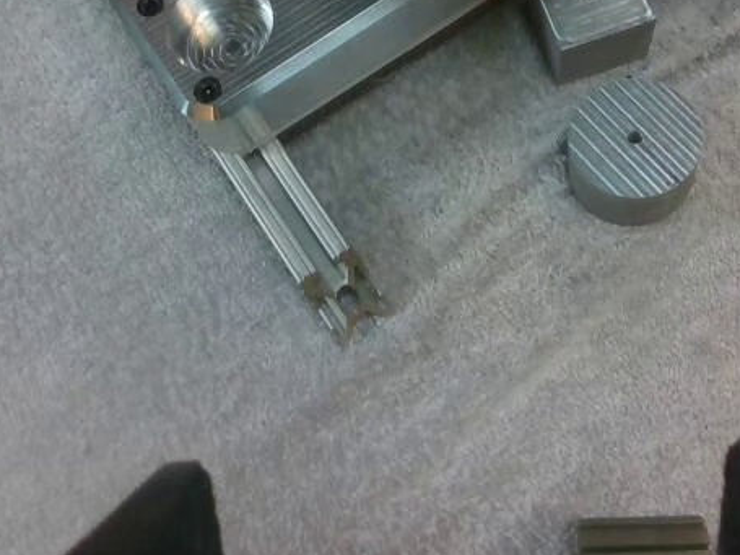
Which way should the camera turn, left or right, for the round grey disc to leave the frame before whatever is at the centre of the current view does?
Left
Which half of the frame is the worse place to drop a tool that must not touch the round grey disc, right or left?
Right
